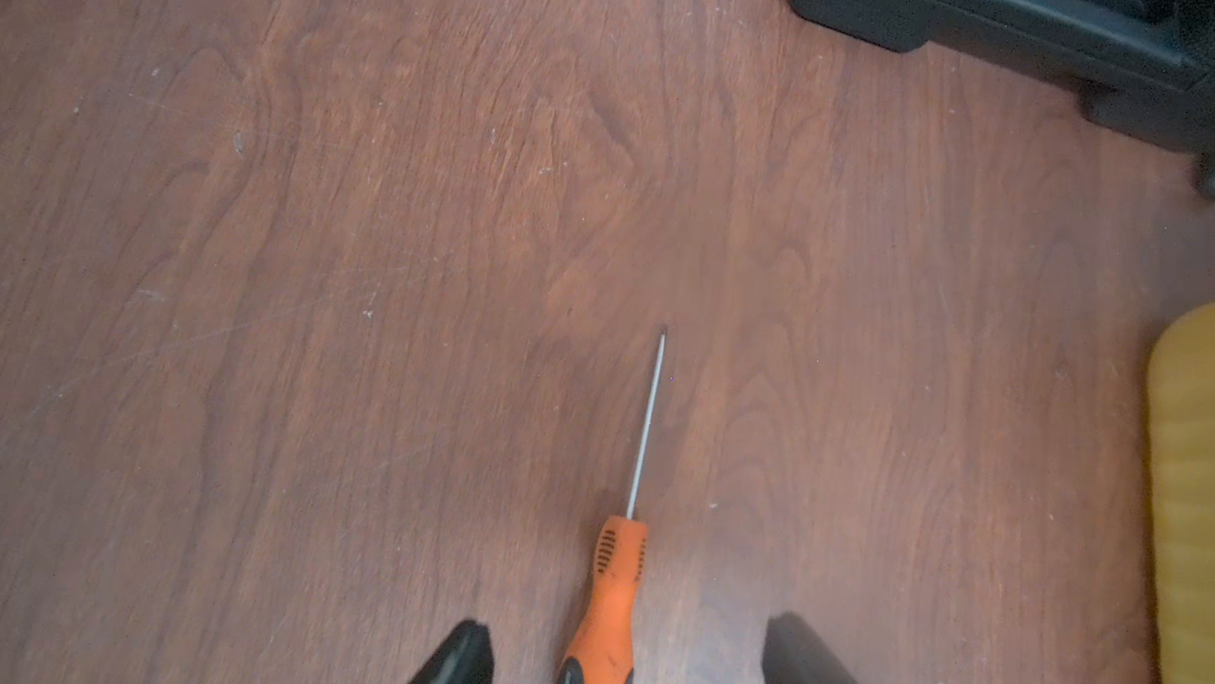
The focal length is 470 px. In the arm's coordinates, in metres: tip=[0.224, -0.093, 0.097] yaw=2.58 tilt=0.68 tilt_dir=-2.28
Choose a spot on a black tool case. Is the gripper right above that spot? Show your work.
Black tool case: at (1066, 1)
Spot straight below the gripper: (608, 559)
Gap right in the image ≈ 0.186 m
Gap up in the image ≈ 0.206 m
Image right, in the arm's axes = (cos(yaw), sin(yaw)) = (cos(2.58), sin(2.58)) = (-0.846, 0.533)
Image up, in the arm's axes = (-sin(yaw), cos(yaw)) = (-0.533, -0.846)
Move = gap right × image right + gap up × image up = 0.186 × (-0.846, 0.533) + 0.206 × (-0.533, -0.846) = (-0.267, -0.075) m
Target = tip + move = (0.224, -0.093) + (-0.267, -0.075) = (-0.043, -0.168) m
Distance to move = √((-0.267)² + (-0.075)²) = 0.277 m
Lined up (within 0.02 m)? 0.277 ≥ 0.02, so no
